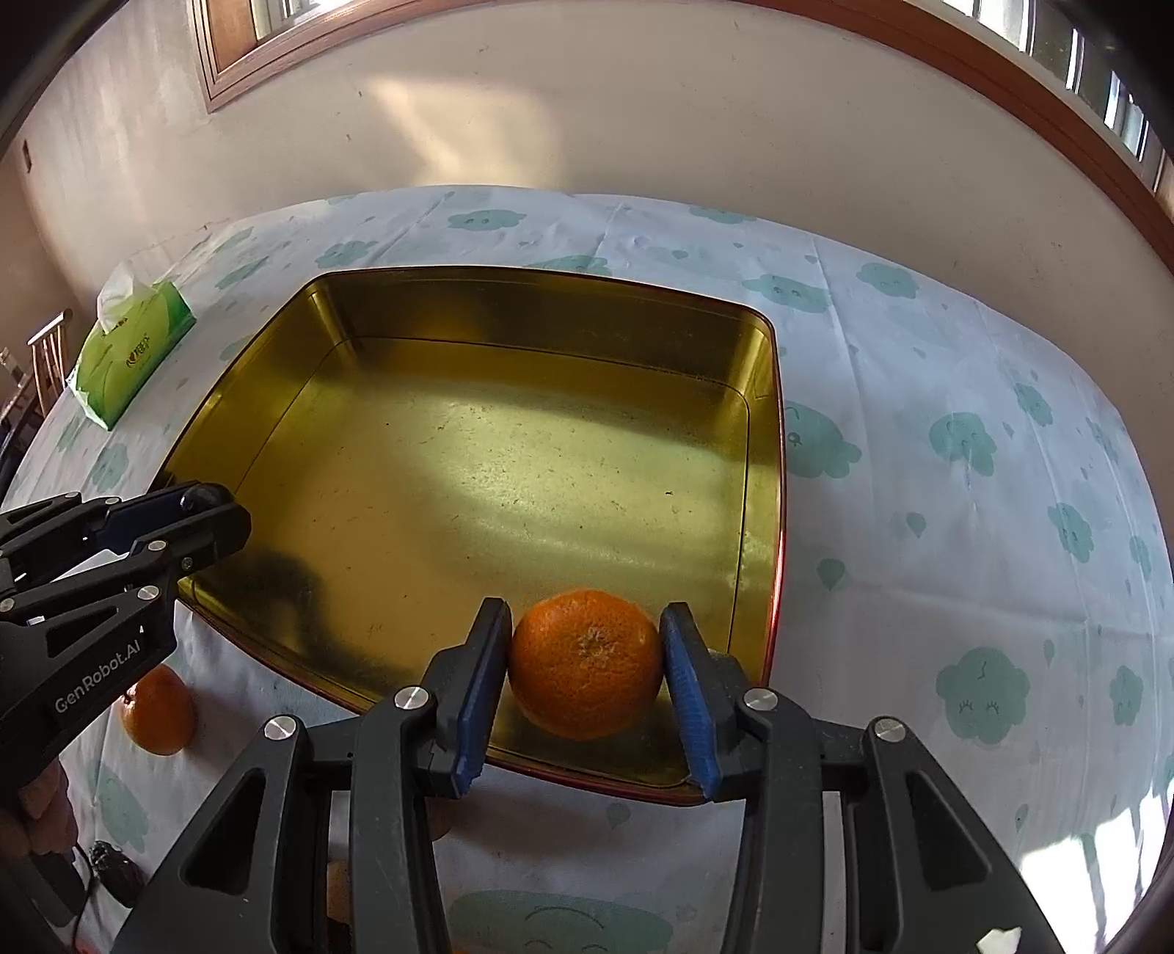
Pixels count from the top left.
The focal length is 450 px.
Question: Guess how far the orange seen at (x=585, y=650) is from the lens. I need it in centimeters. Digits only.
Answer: 10.0

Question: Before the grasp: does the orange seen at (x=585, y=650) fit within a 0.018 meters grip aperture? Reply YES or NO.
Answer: NO.

